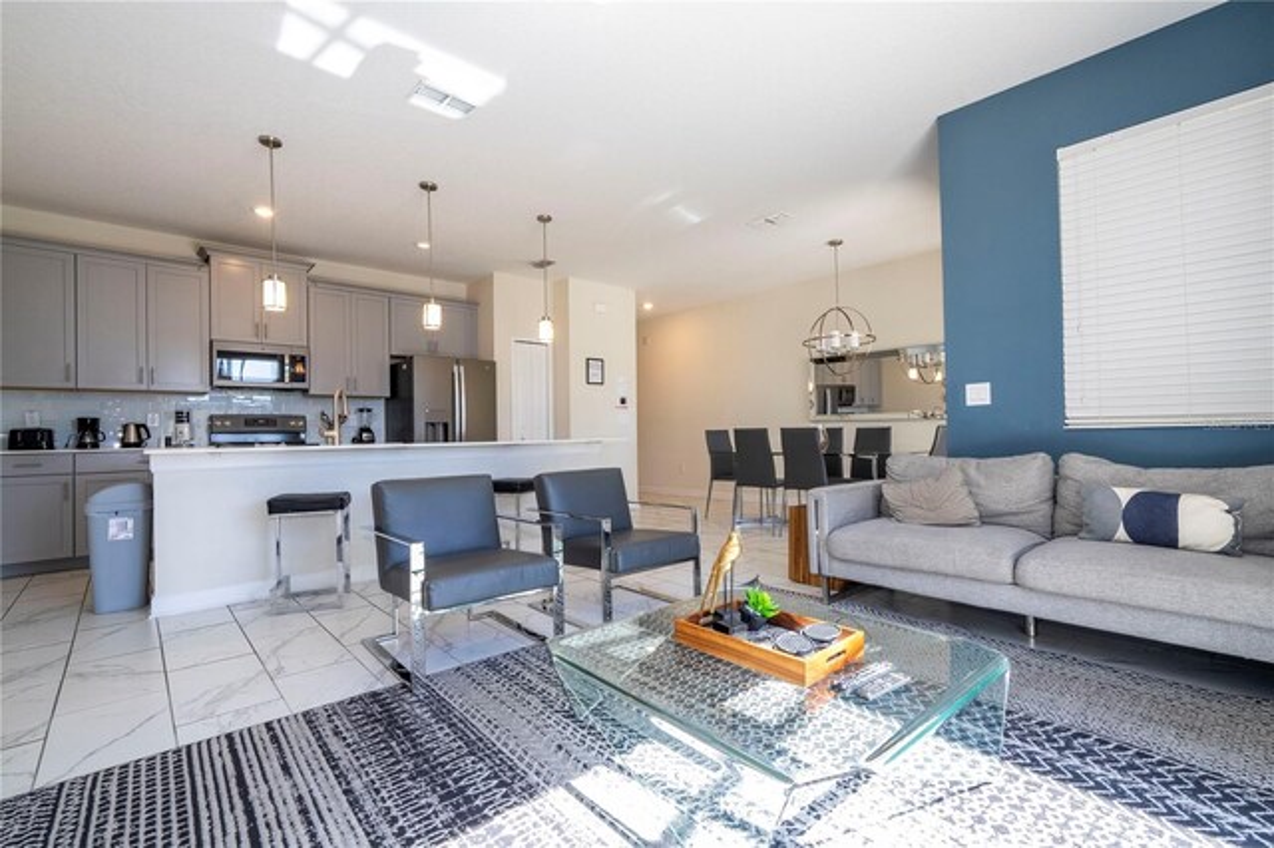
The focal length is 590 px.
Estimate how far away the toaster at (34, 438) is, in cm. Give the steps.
Opposite edges: (6, 439), (55, 438)
True span ≈ 37.9 cm
Span in the image = √((55 - 6)² + (439 - 438)²) = 49 px
Depth = focal length · true span / span in the image = 590 · 37.9 / 49 = 456.3 cm
